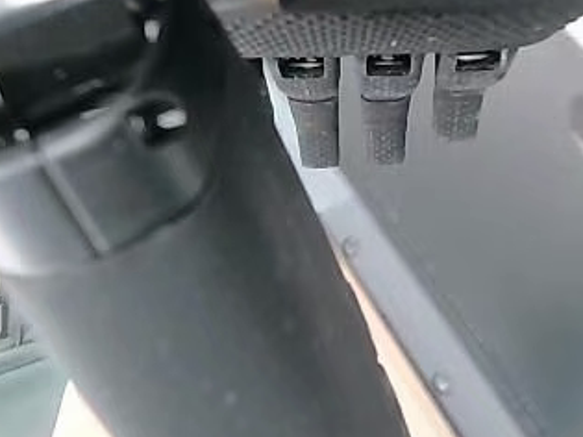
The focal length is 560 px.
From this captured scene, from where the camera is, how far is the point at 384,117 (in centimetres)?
17.2

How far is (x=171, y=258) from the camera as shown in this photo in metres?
0.066

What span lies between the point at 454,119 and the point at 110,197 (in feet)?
0.341

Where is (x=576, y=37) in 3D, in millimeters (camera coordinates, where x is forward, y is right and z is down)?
(577, 301, -191)

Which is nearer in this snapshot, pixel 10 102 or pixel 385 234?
pixel 10 102

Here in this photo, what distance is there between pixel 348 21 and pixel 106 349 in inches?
2.17

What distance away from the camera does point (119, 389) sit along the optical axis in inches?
2.95

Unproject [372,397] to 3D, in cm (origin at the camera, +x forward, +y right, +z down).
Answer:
(9.5, 1.4, 3.1)

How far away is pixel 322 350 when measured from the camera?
0.277ft

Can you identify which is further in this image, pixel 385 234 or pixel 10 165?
pixel 385 234

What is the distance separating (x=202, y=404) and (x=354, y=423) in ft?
0.091

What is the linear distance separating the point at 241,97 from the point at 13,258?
0.107ft

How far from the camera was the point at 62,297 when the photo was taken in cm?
6.7

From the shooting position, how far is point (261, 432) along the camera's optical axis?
0.268 ft

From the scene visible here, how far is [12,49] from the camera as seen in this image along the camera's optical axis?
5.7cm

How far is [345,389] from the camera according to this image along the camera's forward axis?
0.293 feet

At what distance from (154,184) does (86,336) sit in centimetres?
2.3

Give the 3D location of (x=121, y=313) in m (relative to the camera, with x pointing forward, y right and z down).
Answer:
(0.069, -0.021, 0.012)

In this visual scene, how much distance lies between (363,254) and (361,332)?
0.255 metres

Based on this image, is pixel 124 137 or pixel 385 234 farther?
pixel 385 234

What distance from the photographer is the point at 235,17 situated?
7.8 centimetres
